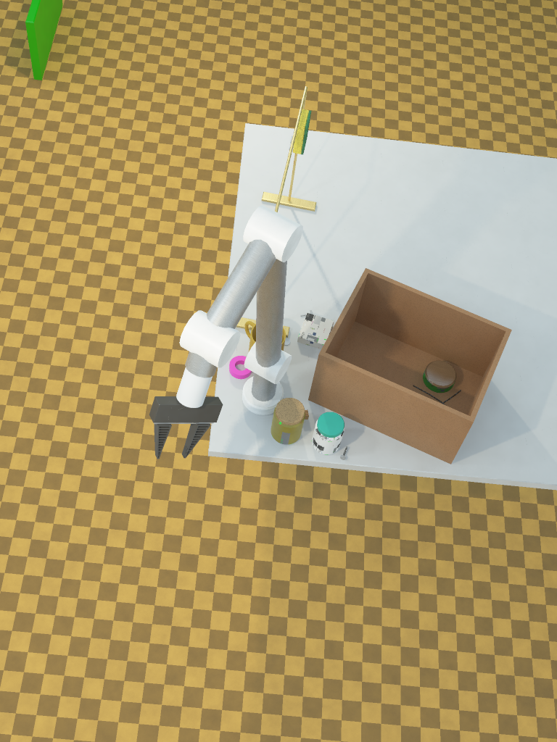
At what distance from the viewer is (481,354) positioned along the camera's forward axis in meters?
2.582

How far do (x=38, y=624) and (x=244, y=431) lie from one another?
1026 millimetres

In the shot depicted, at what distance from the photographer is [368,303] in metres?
2.624

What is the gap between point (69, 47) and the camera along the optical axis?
436.5 cm

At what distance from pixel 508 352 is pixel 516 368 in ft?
0.173

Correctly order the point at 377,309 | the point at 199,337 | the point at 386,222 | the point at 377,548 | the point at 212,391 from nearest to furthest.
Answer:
the point at 199,337
the point at 377,309
the point at 386,222
the point at 377,548
the point at 212,391

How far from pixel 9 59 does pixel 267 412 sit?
2.562 m

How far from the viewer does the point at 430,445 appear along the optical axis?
2.479 meters

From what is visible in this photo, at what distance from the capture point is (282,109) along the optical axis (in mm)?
4283

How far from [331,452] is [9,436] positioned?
53.12 inches

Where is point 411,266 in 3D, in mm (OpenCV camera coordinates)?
(382, -301, 2835)

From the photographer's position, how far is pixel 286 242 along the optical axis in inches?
73.31

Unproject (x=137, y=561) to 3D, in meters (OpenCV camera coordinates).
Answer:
(-0.448, 0.607, 3.139)

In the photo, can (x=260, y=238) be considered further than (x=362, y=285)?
No

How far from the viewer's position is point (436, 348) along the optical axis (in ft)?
8.672

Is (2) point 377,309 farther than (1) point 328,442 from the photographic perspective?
Yes

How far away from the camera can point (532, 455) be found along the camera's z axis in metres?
2.540

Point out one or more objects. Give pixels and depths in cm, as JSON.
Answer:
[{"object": "sponge", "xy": [302, 132], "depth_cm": 250.3}]
